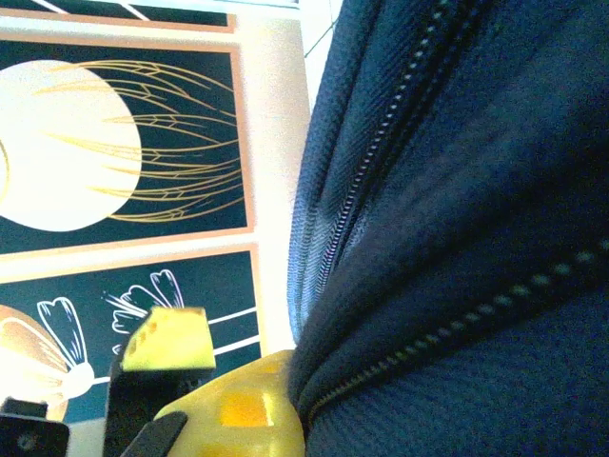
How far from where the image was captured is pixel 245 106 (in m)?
0.66

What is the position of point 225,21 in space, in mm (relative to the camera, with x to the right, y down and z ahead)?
(-138, -367, 649)

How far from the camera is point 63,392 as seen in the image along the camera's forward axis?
0.56m

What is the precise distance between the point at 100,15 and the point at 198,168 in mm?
276

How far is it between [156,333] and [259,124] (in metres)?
0.52

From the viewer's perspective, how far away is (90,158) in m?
0.58

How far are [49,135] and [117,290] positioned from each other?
258mm

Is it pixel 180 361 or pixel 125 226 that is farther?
pixel 125 226

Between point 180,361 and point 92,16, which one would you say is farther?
point 92,16

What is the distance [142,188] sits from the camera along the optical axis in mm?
611

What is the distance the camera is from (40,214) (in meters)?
0.56

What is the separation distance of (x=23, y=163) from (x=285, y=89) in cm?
43.5

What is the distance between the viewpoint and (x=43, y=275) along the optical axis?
0.56 m

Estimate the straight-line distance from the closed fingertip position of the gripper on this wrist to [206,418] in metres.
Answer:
0.04

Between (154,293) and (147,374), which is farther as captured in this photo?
(154,293)

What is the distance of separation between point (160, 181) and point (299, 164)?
242 mm

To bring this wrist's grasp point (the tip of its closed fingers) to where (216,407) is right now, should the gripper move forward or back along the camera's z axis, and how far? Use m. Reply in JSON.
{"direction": "back", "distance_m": 0.027}

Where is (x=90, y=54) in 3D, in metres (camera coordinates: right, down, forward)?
(-0.333, -0.277, 0.581)

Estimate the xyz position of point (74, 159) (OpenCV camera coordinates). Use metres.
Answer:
(-0.356, -0.113, 0.578)

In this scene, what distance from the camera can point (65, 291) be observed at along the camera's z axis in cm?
57.2

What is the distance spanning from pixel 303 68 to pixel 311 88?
0.338 feet

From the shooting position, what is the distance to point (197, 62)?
0.64m

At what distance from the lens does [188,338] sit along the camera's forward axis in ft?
0.75

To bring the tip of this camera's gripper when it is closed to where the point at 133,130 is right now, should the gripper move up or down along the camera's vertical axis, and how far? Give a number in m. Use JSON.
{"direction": "up", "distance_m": 0.199}

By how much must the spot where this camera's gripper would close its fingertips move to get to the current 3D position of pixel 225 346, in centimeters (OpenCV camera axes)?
(-14.2, 16.6, 57.0)
